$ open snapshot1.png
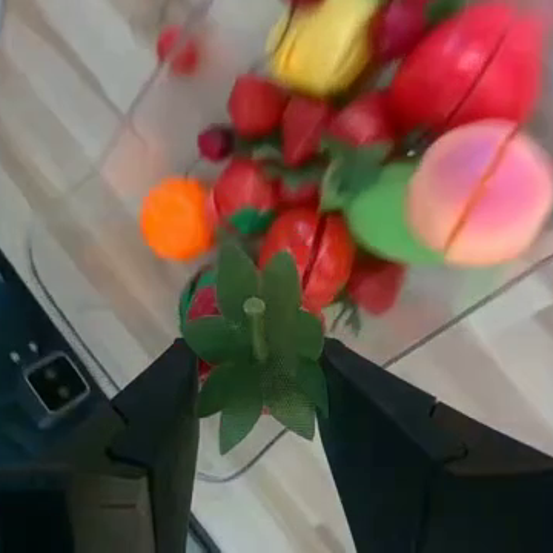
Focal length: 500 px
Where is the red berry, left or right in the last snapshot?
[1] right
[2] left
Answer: [2] left
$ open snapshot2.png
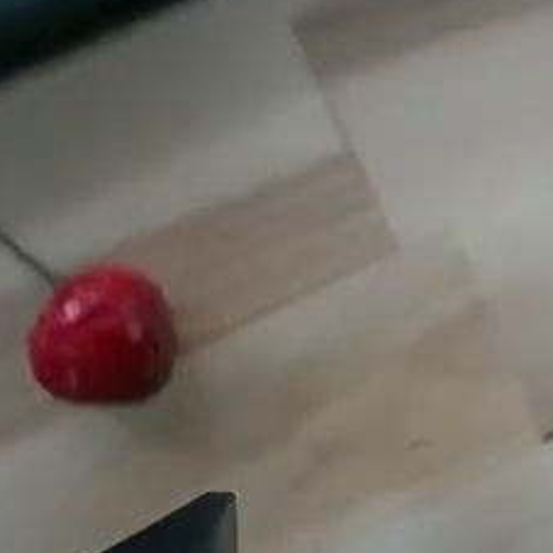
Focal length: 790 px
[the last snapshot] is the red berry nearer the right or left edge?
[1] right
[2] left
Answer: [2] left
